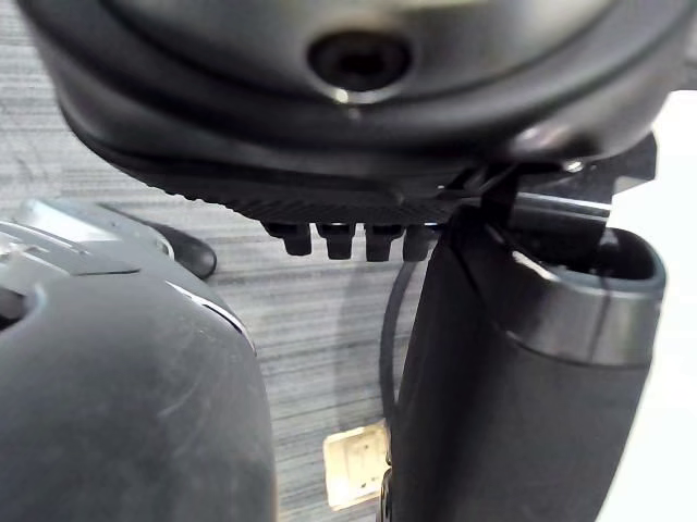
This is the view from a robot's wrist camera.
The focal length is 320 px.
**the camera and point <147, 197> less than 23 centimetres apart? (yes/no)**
no

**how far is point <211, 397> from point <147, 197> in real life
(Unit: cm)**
55.1 centimetres

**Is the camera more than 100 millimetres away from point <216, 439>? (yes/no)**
no

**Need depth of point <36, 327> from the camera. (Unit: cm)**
Roughly 9.0 centimetres from the viewpoint.

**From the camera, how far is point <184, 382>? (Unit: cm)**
Around 7.1 centimetres.

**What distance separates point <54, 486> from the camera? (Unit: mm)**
Close to 60 millimetres.

